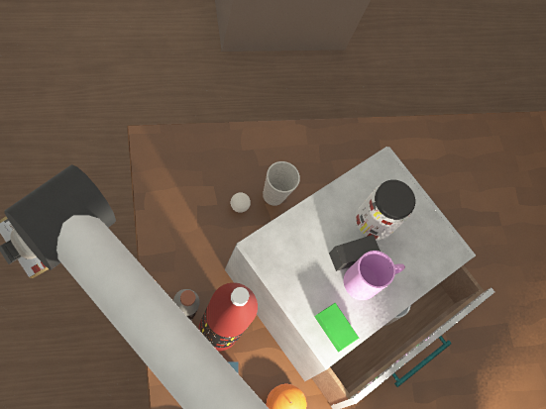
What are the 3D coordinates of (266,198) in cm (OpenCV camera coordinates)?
(-1.6, -1.3, 162.7)

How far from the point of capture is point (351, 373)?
5.003ft

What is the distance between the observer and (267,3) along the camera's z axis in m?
2.29

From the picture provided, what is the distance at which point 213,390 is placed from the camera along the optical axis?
782mm

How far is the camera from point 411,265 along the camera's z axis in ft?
4.81

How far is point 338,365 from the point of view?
1.53m

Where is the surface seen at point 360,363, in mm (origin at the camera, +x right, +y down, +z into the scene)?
(189, 347, 1537)

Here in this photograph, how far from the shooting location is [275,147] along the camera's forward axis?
1.70m

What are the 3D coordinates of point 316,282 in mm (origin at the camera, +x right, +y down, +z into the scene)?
(87, 156, 1412)

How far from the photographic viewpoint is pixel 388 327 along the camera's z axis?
5.183ft

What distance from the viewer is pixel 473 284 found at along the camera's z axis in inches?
60.14

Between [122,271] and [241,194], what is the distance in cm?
75.9

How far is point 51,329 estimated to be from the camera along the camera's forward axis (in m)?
2.07
